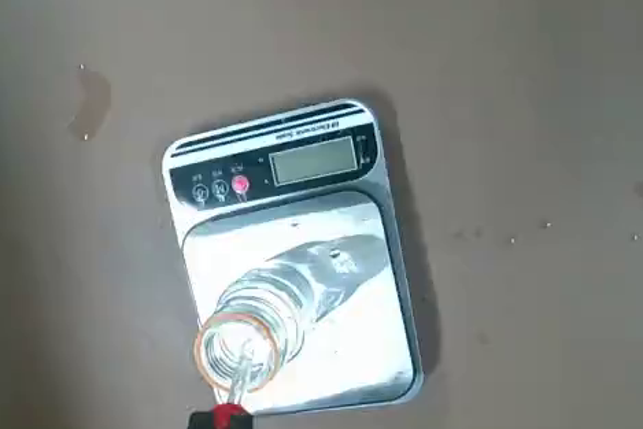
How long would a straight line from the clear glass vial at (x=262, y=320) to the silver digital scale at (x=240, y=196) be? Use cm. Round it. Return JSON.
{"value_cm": 12}
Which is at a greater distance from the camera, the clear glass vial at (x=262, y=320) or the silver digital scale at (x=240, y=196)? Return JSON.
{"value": "silver digital scale"}
